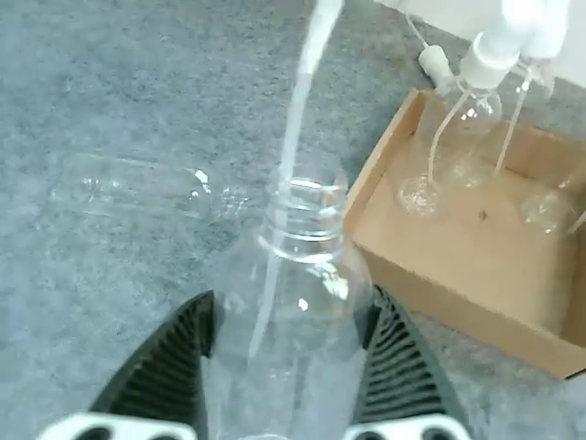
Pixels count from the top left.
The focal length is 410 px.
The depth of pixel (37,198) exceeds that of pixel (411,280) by 2.3 inches.
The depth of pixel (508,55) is 7.4 inches.
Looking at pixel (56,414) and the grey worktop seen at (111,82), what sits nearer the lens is pixel (56,414).
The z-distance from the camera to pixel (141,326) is 9.3 inches.
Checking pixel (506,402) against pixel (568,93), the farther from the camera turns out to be pixel (568,93).
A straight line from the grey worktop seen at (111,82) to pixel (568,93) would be 16.3 inches long.
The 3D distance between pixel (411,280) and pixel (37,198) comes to 9.9 inches.
